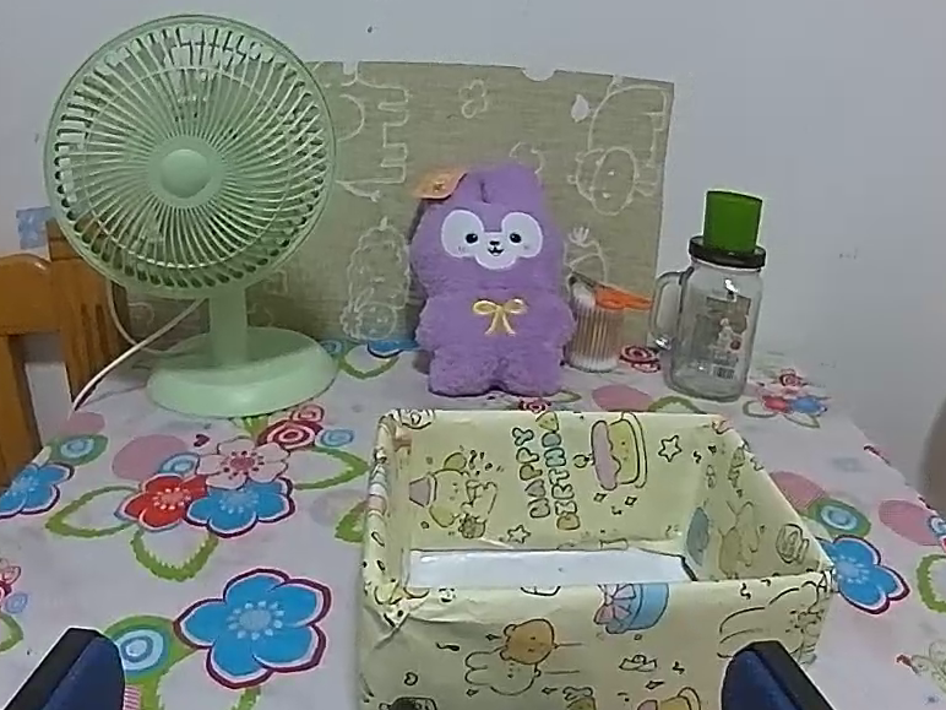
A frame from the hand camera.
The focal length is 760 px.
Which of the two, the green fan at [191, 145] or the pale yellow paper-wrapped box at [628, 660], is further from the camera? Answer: the green fan
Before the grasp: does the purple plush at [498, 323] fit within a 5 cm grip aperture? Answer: no
